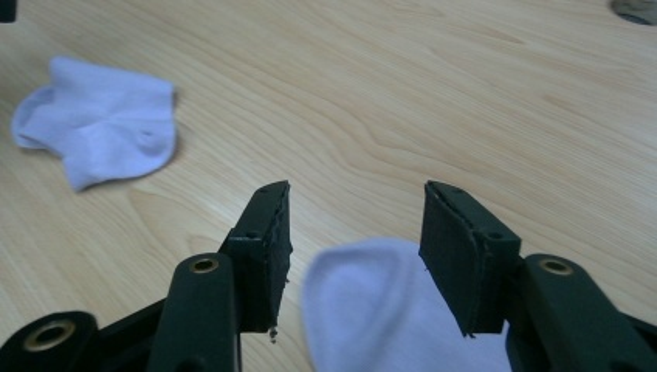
How far does the spot at pixel (620, 261) sit from the spot at pixel (363, 79)? Use millimetres. Leave out the unit.
Answer: 189
How far does the spot at pixel (51, 36) sit from the spot at pixel (377, 290)? Use millimetres. Leave out the unit.
Answer: 362
How far does the spot at pixel (208, 168) sit from the spot at pixel (368, 347)? Use millimetres. Leave out the unit.
Answer: 140
Guess how far the spot at pixel (377, 290) is from the lens. Use millimetres. Leave out the unit.
Answer: 164
Estimate the distance between the camera and the spot at pixel (333, 205). Use millimetres. Leave out the unit.
Answer: 194
Find the difference in distance from the camera, the spot at pixel (363, 79) versus the spot at pixel (208, 168). Use millimetres. Leave out the unit.
Answer: 41
What's the depth of the spot at pixel (51, 36) in this frame? Use millimetres. Leave out the unit.
Answer: 305
